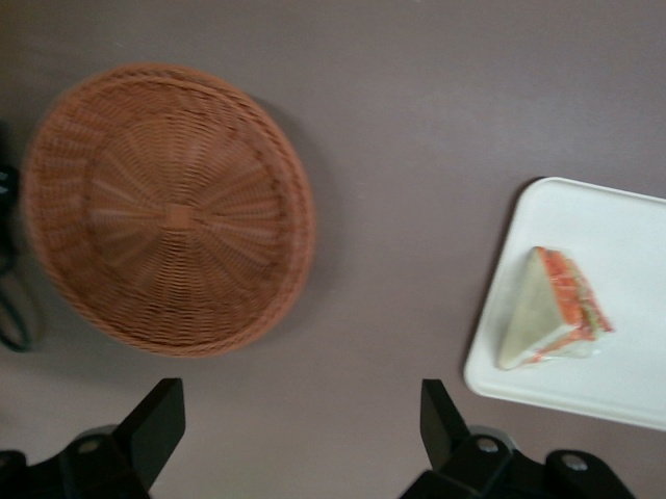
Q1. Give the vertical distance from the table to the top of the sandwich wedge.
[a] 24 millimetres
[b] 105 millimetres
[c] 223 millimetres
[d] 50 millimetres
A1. [b] 105 millimetres

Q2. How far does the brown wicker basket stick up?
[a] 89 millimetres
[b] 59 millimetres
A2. [b] 59 millimetres

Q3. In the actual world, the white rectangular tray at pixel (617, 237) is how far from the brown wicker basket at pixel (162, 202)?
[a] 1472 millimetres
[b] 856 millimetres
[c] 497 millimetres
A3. [c] 497 millimetres

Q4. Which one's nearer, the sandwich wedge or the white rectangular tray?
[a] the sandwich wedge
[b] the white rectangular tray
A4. [a] the sandwich wedge

